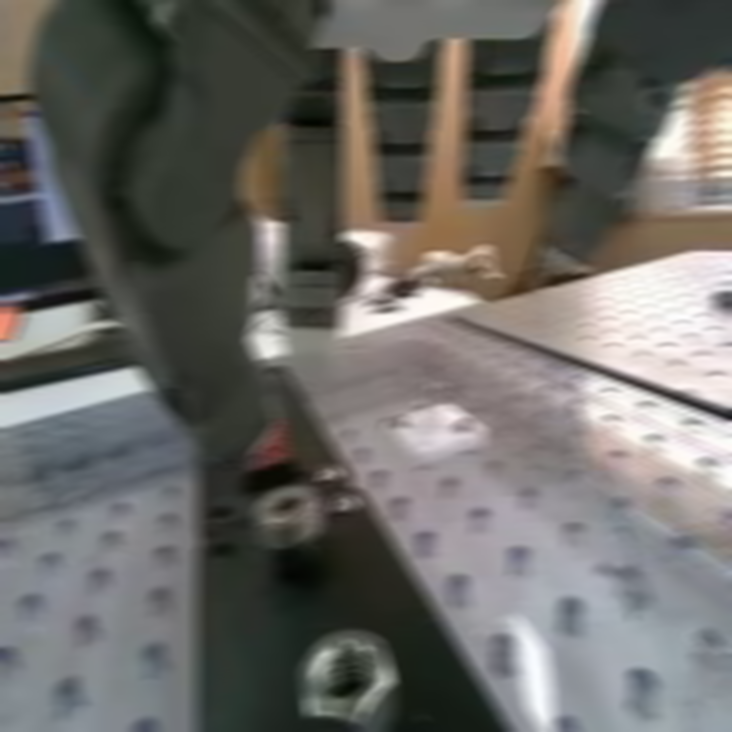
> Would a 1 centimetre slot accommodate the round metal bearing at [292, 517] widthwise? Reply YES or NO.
NO.
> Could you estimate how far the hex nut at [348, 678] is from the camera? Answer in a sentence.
The distance from the camera to the hex nut at [348, 678] comes out to 10.0 centimetres.
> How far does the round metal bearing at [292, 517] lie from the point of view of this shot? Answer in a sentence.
The picture puts the round metal bearing at [292, 517] at a depth of 14.9 centimetres.
